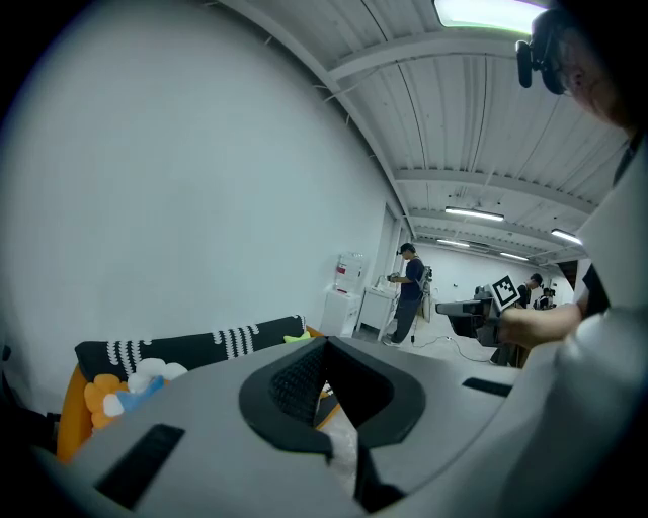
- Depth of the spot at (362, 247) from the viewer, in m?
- 2.19 meters
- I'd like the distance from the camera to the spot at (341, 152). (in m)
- 1.47 meters
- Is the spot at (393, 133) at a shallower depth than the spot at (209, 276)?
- no
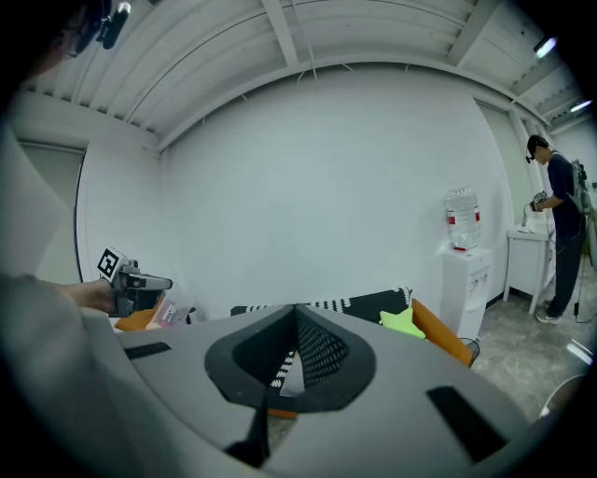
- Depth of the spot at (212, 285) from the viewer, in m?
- 1.34 meters
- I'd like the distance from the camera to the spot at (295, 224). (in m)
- 1.11 meters
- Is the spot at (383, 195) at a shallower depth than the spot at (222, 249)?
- yes
